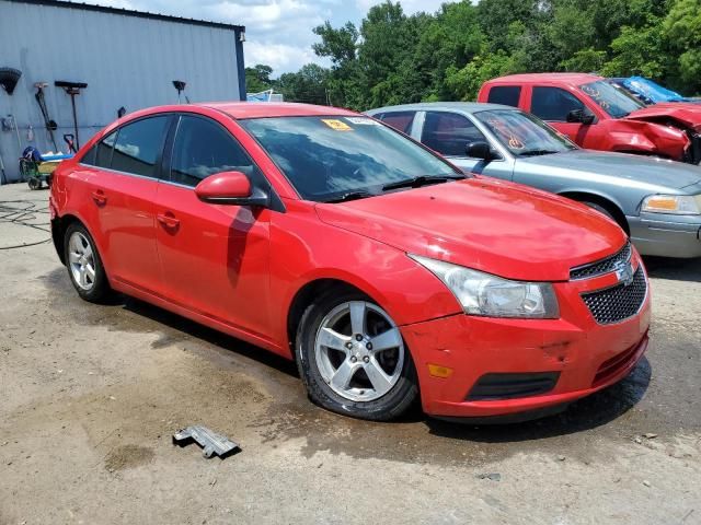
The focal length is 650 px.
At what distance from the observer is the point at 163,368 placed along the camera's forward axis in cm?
403

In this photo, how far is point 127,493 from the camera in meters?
2.74

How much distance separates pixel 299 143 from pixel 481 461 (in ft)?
6.82

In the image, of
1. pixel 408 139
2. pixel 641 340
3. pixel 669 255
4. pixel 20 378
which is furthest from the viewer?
pixel 669 255

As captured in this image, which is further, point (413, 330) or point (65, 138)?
point (65, 138)

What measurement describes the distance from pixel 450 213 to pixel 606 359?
1027 mm

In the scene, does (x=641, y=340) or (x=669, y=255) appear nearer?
(x=641, y=340)

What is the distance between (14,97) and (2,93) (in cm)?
29

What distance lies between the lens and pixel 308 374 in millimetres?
3428

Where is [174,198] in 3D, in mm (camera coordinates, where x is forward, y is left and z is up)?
(4070, 1109, 404)

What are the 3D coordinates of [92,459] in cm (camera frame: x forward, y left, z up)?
(301, 121, -92)

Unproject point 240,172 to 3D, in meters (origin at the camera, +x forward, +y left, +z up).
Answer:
(3.60, 0.61, 0.50)

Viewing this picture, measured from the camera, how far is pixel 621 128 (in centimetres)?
769

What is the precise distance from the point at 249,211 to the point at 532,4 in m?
60.1

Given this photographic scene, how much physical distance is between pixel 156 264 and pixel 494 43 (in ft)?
192

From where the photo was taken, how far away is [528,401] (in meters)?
2.88

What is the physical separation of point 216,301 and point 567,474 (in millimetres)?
2183

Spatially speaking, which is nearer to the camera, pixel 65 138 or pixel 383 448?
pixel 383 448

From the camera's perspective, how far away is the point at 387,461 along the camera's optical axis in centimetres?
290

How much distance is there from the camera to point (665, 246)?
5.54 m

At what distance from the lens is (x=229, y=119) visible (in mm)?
3938

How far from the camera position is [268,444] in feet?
10.2

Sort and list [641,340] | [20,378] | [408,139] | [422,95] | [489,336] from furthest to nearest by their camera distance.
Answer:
[422,95], [408,139], [20,378], [641,340], [489,336]
